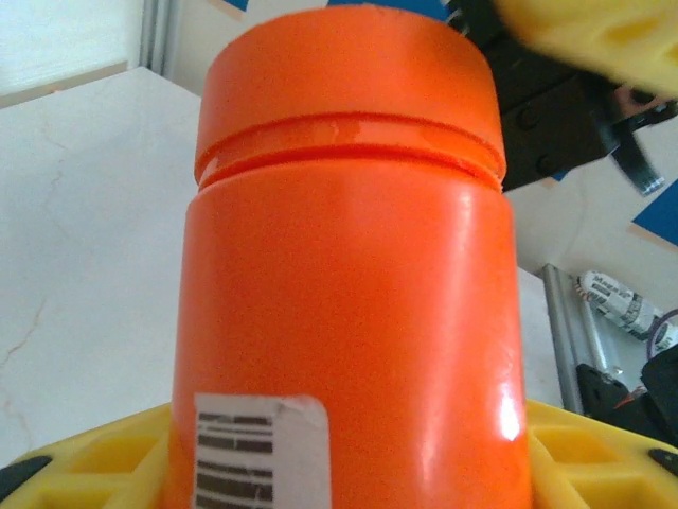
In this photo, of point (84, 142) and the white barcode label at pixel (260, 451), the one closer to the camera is the white barcode label at pixel (260, 451).
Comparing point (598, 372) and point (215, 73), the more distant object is point (598, 372).
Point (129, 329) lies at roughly 33.2 centimeters from the camera.
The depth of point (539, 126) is 12.4 centimeters.
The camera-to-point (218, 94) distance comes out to 6.0 centimeters.
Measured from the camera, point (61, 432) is 26.4 centimeters away.
